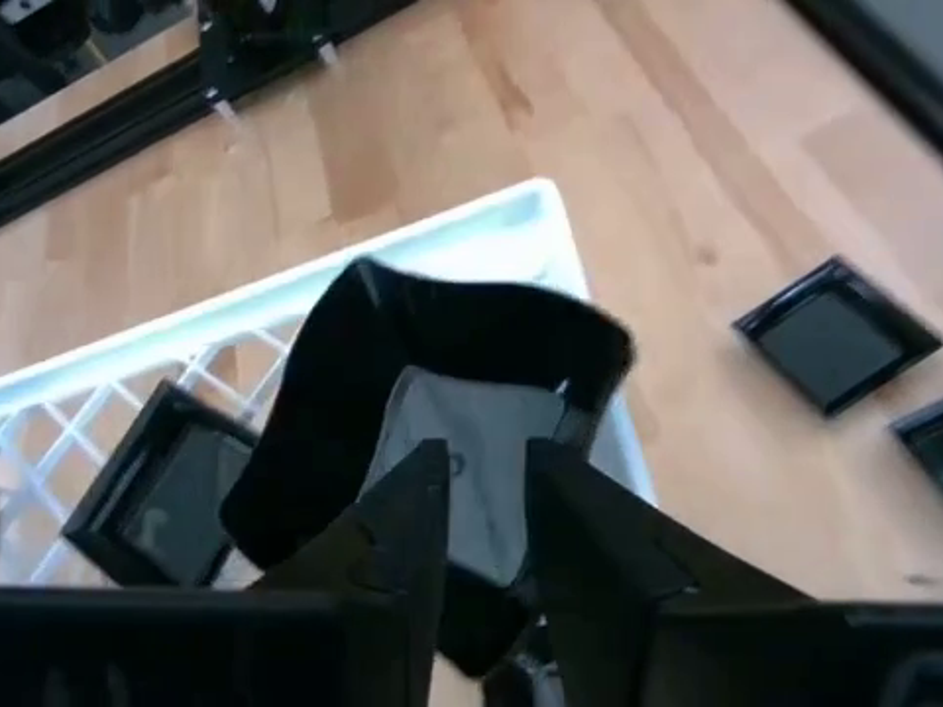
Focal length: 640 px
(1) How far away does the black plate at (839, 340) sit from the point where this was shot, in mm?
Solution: 300 mm
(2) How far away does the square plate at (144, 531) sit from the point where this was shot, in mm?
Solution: 211 mm
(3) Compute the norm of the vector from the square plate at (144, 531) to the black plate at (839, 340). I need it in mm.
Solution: 311 mm
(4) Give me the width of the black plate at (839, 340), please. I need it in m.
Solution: 0.06 m
